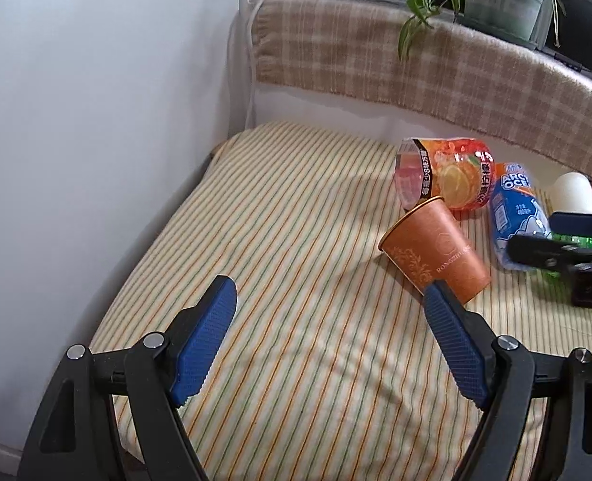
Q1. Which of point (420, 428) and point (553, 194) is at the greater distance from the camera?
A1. point (553, 194)

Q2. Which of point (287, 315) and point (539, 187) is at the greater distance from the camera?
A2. point (539, 187)

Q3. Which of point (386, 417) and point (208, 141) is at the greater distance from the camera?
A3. point (208, 141)

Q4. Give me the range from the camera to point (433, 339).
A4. about 21 cm

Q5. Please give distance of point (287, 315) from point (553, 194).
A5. about 38 cm

